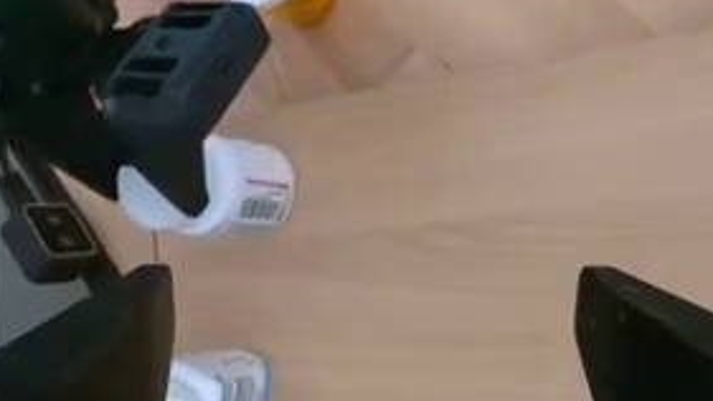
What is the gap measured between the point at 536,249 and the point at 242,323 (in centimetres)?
16.2

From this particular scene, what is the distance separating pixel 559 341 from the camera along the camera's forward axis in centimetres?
38.8

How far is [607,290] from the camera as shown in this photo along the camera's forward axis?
0.100 m

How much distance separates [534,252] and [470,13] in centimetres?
14.2

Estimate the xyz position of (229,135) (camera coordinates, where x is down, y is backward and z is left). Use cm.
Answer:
(-3.6, -45.7, 7.2)

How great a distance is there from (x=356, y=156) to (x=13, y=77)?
19.6 centimetres

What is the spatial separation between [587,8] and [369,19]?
0.399ft

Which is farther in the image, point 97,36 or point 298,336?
point 298,336

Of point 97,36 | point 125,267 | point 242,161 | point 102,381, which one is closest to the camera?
point 102,381

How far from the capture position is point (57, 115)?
33.4cm

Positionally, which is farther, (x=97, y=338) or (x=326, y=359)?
(x=326, y=359)

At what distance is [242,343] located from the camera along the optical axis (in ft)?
1.471

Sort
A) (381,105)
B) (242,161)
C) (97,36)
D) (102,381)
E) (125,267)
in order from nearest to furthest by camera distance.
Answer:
(102,381), (97,36), (242,161), (381,105), (125,267)

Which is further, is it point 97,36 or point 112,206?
point 112,206

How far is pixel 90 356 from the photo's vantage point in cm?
7.6

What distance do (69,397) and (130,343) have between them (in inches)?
0.60

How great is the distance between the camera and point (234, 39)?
261mm

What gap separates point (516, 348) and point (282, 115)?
0.170 meters

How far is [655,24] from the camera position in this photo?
420 mm

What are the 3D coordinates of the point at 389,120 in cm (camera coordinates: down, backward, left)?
(-4.1, -42.2, -1.6)

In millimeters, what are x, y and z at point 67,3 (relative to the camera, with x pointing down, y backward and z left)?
(-69, -279, 101)

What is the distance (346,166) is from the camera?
0.430 meters

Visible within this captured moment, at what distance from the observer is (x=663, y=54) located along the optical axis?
1.231 ft
